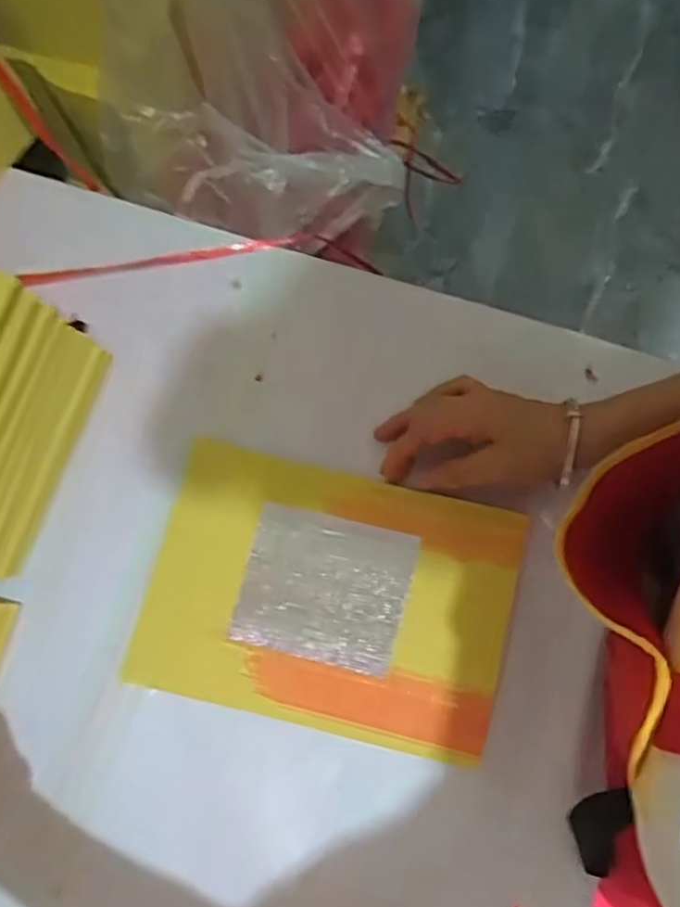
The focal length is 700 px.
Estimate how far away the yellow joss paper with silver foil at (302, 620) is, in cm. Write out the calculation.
Edge pixels: (157, 557), (506, 645)
Actual size ≈ 23.0 cm
Size in pixels = √((506 - 157)² + (645 - 557)²) = 360 px
Distance = focal length · actual size / size in pixels = 700 · 23.0 / 360 = 44.7 cm
